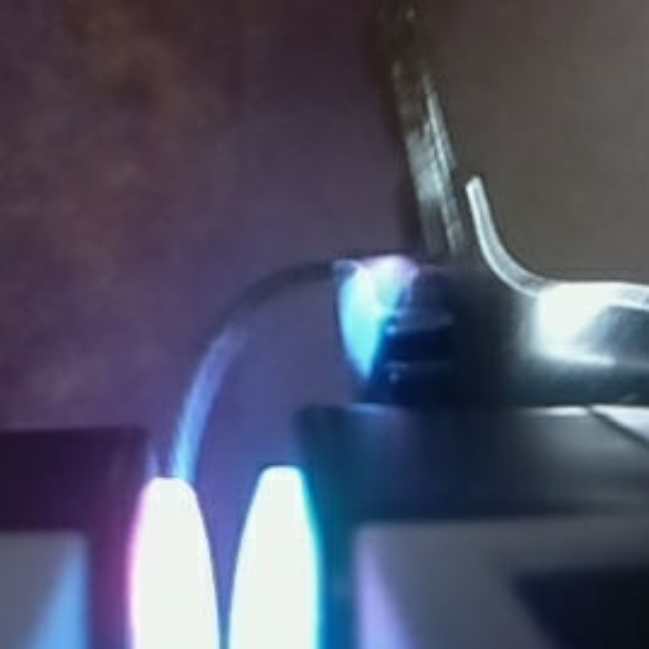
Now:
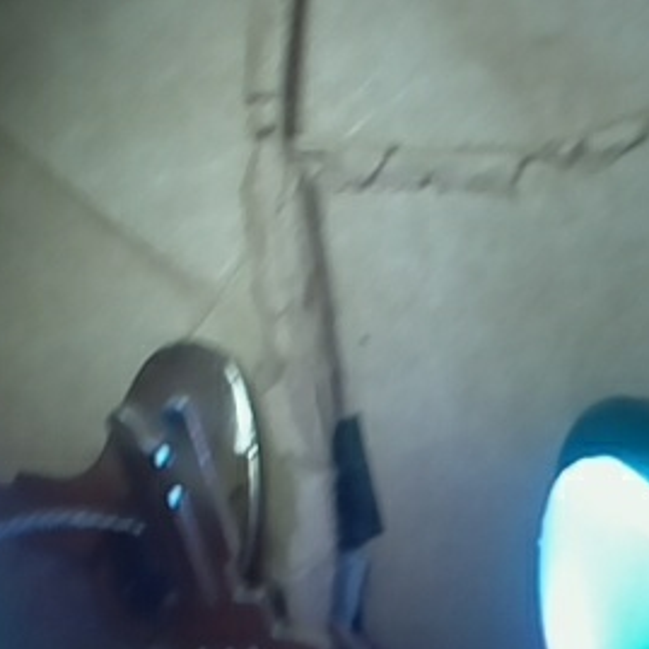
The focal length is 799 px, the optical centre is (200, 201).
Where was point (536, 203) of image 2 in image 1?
out of view
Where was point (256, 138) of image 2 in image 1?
out of view
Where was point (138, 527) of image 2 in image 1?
moved
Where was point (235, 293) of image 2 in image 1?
out of view
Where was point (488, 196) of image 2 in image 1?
out of view
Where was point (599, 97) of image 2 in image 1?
out of view
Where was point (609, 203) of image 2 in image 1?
out of view
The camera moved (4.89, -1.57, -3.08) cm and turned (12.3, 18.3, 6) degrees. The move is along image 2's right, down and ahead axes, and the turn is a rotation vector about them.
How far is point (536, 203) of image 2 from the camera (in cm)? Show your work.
Same point in image 1: out of view, so can't triangulate
Estimated depth ≈ 9.3 cm
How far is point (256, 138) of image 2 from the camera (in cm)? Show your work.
Same point in image 1: out of view, so can't triangulate
Estimated depth ≈ 10.2 cm
